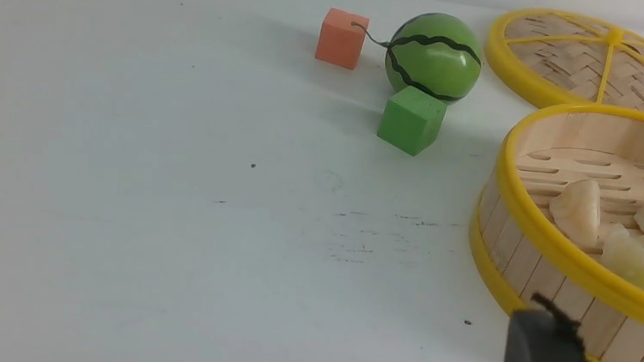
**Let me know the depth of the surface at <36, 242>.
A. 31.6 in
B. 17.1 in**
B. 17.1 in

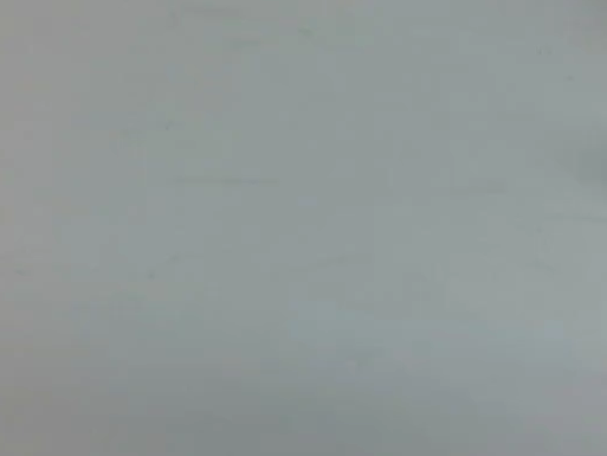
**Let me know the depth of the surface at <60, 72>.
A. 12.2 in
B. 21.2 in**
A. 12.2 in

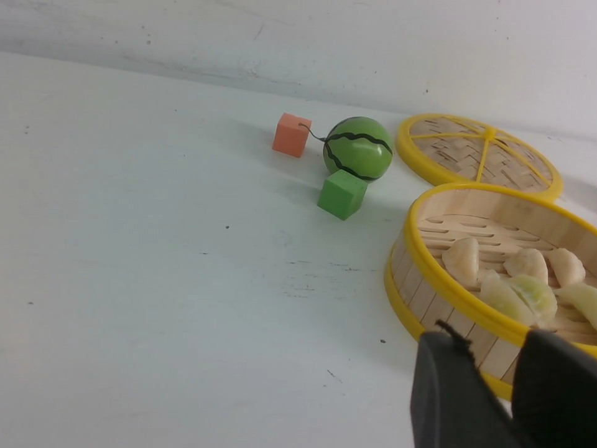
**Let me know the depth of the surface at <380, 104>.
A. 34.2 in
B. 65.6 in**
A. 34.2 in

